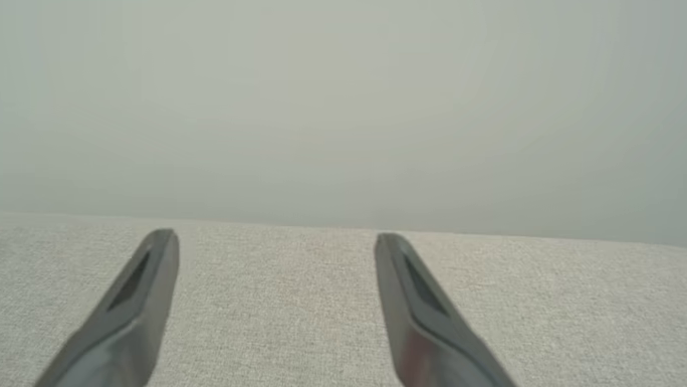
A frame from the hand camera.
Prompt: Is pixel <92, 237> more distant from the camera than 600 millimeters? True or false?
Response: False

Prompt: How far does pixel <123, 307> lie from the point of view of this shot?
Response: 80 millimeters

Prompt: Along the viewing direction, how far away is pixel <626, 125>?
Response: 659 millimeters

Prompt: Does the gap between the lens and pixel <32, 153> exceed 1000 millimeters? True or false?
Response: False

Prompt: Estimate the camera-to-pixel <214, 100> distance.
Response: 666 millimeters

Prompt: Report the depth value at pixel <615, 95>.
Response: 644 millimeters

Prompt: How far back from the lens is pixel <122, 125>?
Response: 690 millimeters

